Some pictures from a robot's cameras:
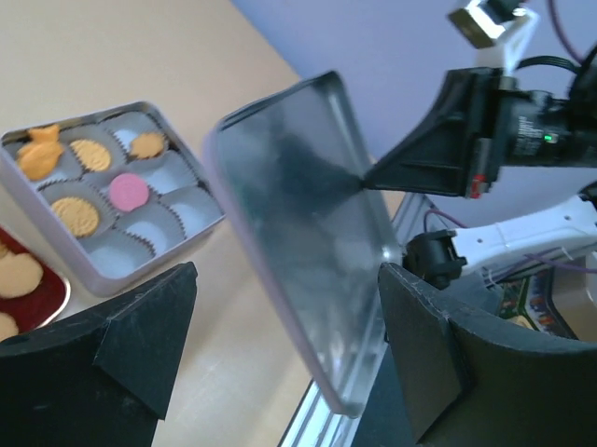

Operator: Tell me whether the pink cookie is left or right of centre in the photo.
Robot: left
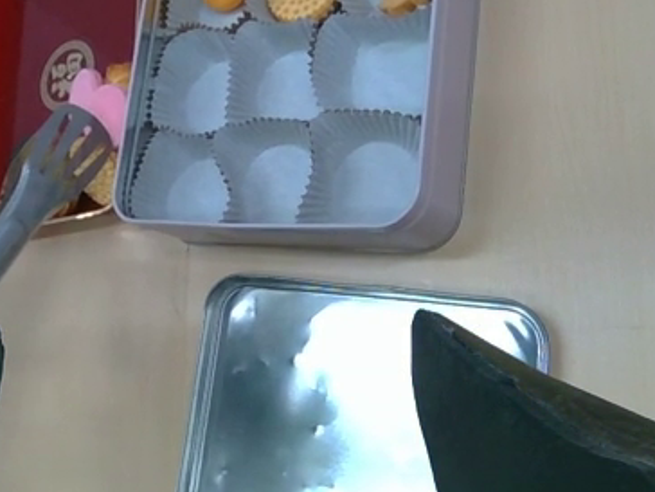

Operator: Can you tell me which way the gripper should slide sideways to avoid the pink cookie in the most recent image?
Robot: right
